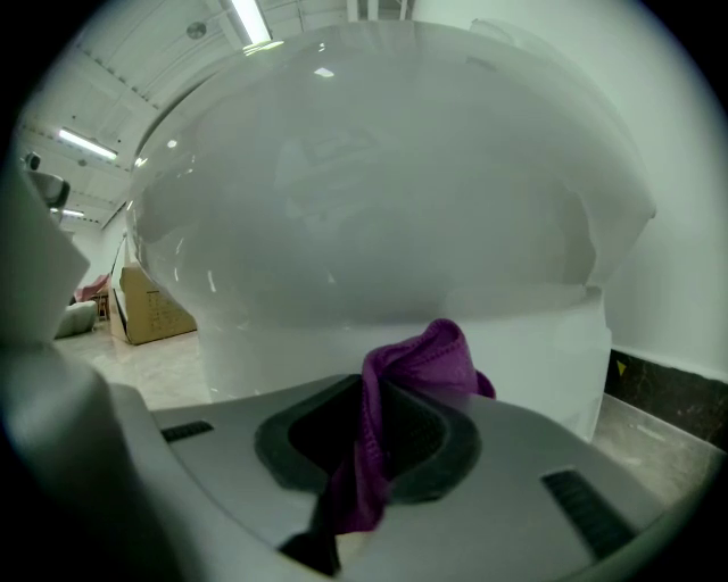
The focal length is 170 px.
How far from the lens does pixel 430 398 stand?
0.232ft

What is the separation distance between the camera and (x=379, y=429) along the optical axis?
3.41 inches

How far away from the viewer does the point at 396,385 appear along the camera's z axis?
9.4cm

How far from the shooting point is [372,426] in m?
0.086
